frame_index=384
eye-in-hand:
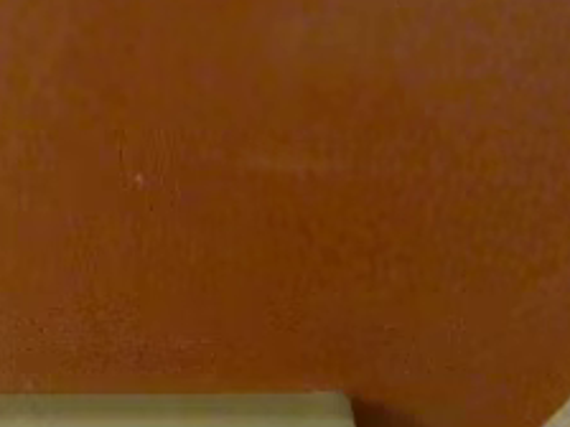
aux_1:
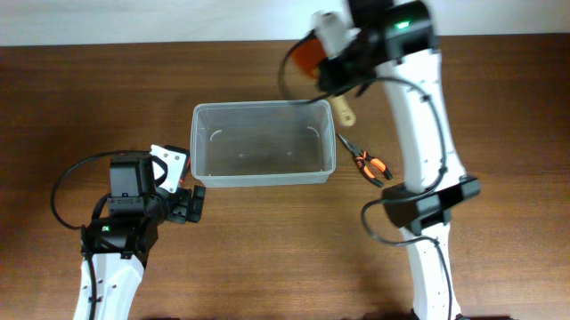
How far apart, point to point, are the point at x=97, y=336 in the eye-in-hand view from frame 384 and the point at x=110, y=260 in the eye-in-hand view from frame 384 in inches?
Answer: about 0.3 inches
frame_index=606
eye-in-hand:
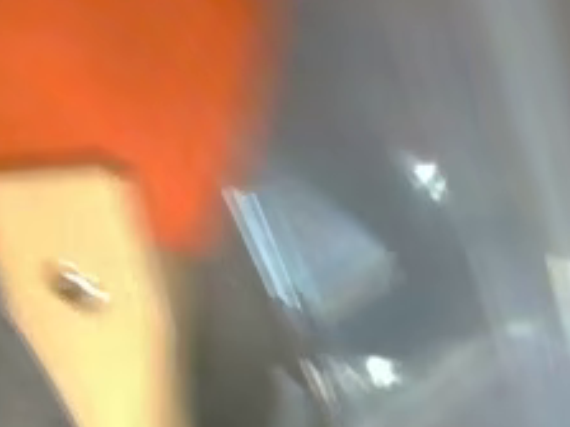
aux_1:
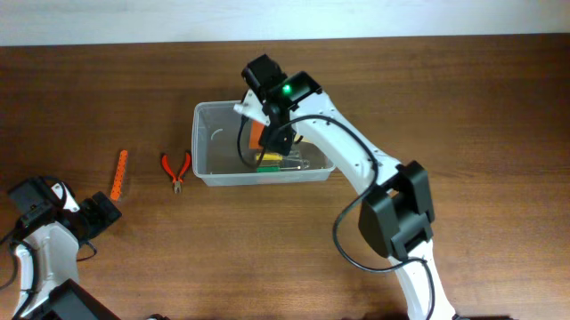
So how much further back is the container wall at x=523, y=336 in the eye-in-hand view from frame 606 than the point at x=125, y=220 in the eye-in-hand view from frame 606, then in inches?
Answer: about 4.6 inches
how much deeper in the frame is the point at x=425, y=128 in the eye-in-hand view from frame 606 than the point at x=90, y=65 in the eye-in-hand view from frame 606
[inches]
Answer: about 3.4 inches
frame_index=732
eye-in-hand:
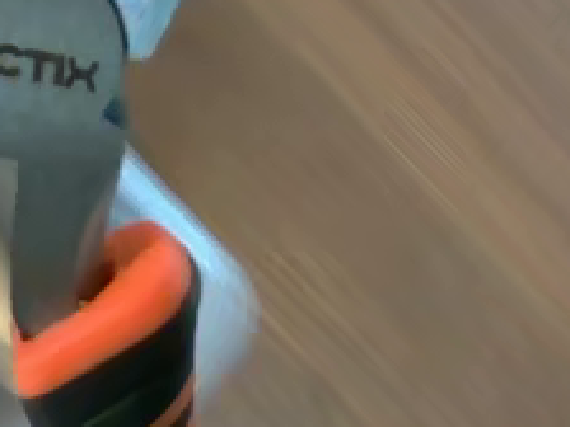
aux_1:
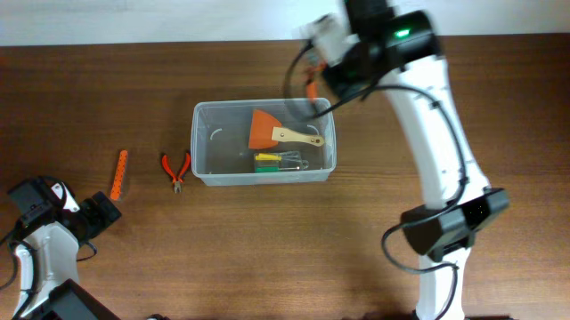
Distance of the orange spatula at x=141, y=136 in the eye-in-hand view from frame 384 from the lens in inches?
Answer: about 2.2 inches
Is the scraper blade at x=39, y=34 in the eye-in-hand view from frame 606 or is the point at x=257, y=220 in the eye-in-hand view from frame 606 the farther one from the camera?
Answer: the point at x=257, y=220 in the eye-in-hand view from frame 606
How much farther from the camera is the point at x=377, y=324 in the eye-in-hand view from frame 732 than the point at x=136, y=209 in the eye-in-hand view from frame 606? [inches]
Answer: 9.0 inches
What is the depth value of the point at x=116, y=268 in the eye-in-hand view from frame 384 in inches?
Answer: about 2.4 inches
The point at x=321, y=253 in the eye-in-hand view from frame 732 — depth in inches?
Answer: about 14.8 inches
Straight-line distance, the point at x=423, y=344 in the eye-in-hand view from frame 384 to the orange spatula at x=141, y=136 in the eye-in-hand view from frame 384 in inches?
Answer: about 1.1 inches
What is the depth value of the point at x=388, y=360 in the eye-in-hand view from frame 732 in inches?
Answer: about 15.1 inches
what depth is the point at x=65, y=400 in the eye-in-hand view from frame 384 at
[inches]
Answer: about 2.5 inches
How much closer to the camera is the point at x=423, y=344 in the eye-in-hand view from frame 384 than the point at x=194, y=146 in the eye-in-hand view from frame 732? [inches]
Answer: 11.7 inches
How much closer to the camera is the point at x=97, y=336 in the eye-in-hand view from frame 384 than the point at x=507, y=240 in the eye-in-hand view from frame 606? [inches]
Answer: 7.5 inches
